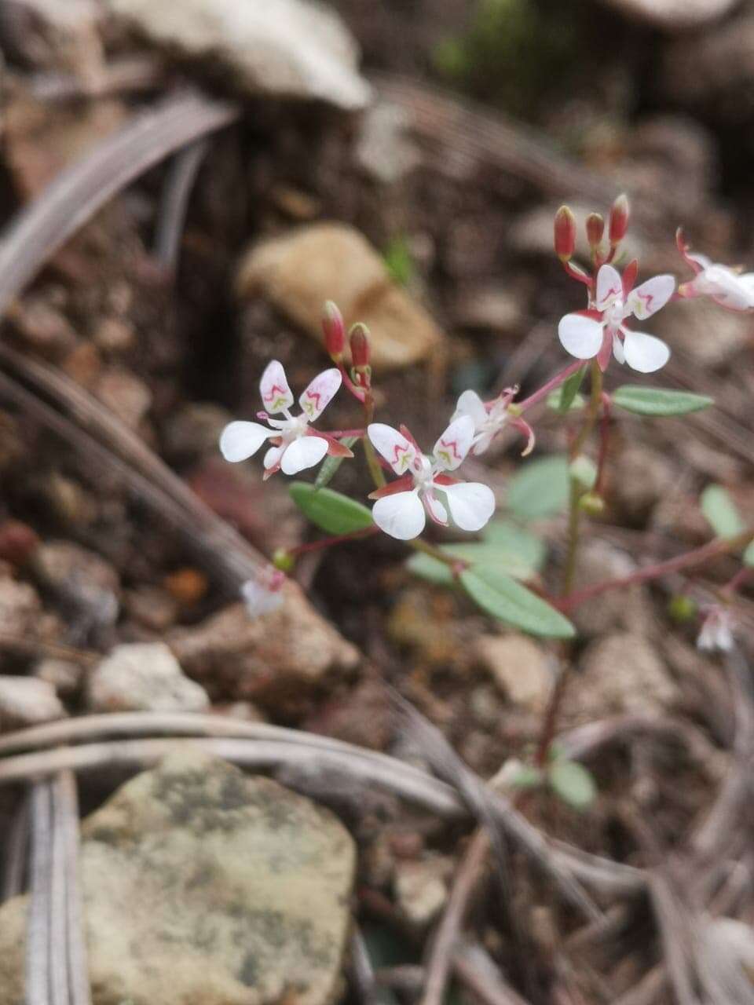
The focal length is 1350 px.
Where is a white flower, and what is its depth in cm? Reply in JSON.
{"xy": [427, 483], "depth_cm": 12.0}
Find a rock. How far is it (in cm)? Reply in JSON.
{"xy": [343, 283], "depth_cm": 18.3}
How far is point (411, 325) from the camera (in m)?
0.19
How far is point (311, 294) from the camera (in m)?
0.18
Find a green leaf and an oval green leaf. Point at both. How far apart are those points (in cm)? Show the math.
Green leaf: pixel (487, 553), depth ≈ 14.3 cm
Oval green leaf: pixel (514, 603), depth ≈ 13.5 cm
Offset across the image ≈ 0.5 cm
Depth offset = 14.3 − 13.5 = 0.8 cm
Total distance = √(offset across the image² + depth offset²) = √(0.5² + 0.8²) = 0.9 cm
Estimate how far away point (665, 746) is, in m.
0.18
